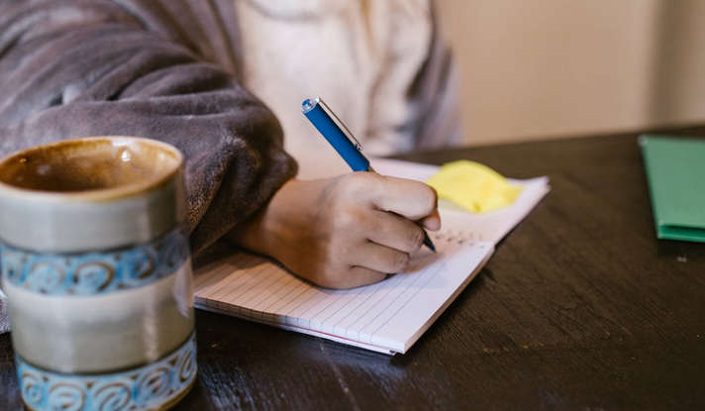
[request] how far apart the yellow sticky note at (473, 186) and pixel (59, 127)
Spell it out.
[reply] Thirty-one centimetres
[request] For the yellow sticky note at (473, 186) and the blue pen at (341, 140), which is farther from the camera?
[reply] The yellow sticky note
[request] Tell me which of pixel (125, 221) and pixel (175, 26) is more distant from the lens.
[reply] Pixel (175, 26)
